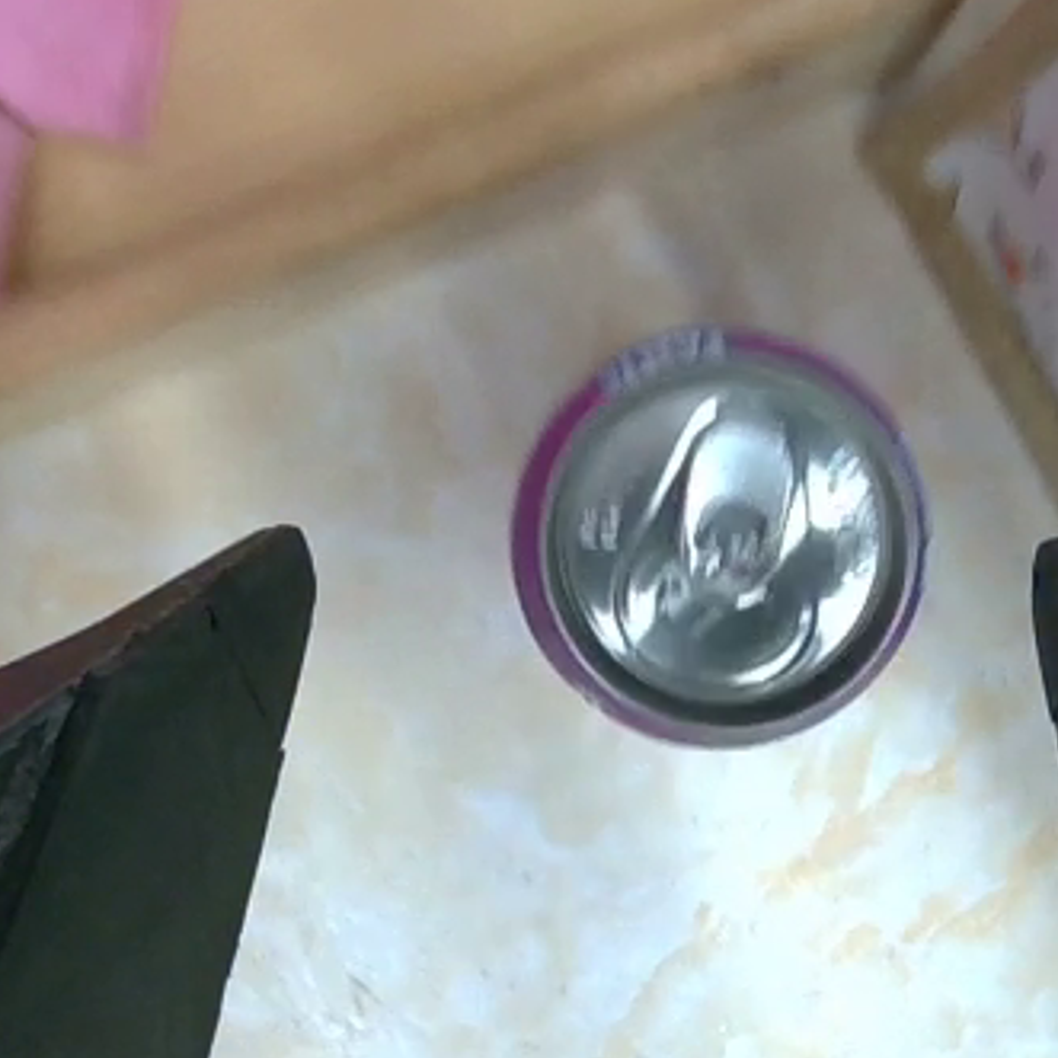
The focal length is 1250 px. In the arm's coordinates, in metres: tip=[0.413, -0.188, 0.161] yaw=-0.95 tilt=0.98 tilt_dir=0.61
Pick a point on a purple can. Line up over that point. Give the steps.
Purple can: at (723, 500)
Where the gripper would land: (672, 563)
Offset right in the image ≈ 0.008 m
Offset up in the image ≈ 0.009 m
Image right, in the arm's axes = (cos(yaw), sin(yaw)) = (cos(-0.95), sin(-0.95)) = (0.582, -0.813)
Image up, in the arm's axes = (-sin(yaw), cos(yaw)) = (0.813, 0.582)
Move = offset right × image right + offset up × image up = 0.008 × (0.582, -0.813) + 0.009 × (0.813, 0.582) = (0.012, -0.001) m
Goal = tip + move = (0.413, -0.188) + (0.012, -0.001) = (0.425, -0.189) m
Distance to move = √(0.012² + (-0.001)²) = 0.012 m
Lined up already (within 0.02 m)? 0.012 < 0.02, so yes
